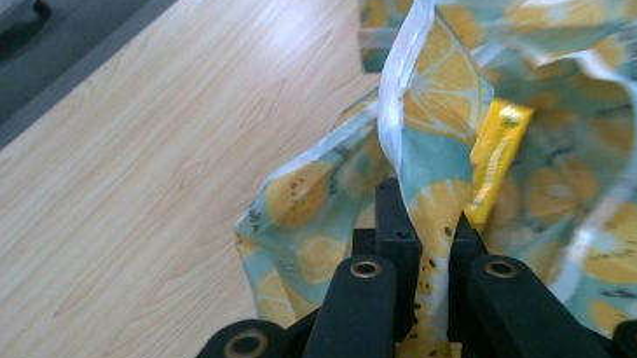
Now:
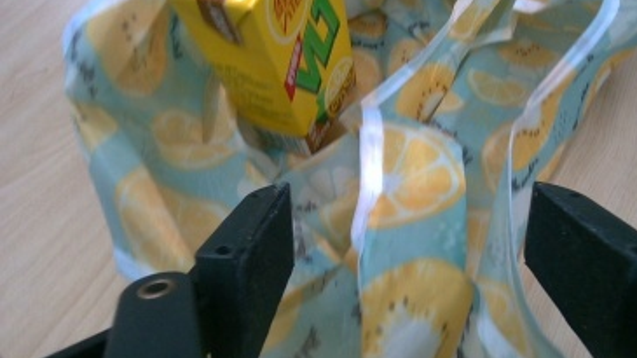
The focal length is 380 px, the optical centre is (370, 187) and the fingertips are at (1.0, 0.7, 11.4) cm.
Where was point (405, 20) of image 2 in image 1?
[545, 146]
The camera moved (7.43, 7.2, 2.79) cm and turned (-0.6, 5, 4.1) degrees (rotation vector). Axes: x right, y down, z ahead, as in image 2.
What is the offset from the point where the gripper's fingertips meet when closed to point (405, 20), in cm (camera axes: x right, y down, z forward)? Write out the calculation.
Match in image 1: (545, 146)
Lens distortion: small
With the camera's turn undone = (545, 146) rotated by (0.6, -5, -4.1) degrees = (503, 133)
Parallax in y = 133 - 20 = 113 px
Pixels from centre = 133 - 187 = -54 px
Depth = (focal length * move down - pixels from centre * move ahead) / parallax = (380 * 7.2 - (-54) * 2.79) / 113 = (2736 - (-150.66)) / 113 = 2886.66 / 113 = 25.5 cm
Right of the camera = (x - centre x) * depth / focal length = (405 - 370) * 25.5 / 380 = 2.3 cm
Down from the camera = (y - centre y) * depth / focal length = (20 - 187) * 25.5 / 380 = -11.2 cm
From the fingertips = (right, down, depth) - fingertips = (2.3, -11.2, 25.5) - (1.0, 0.7, 11.4) = (1.3, -11.9, 14.1) cm
Between the fingers? no
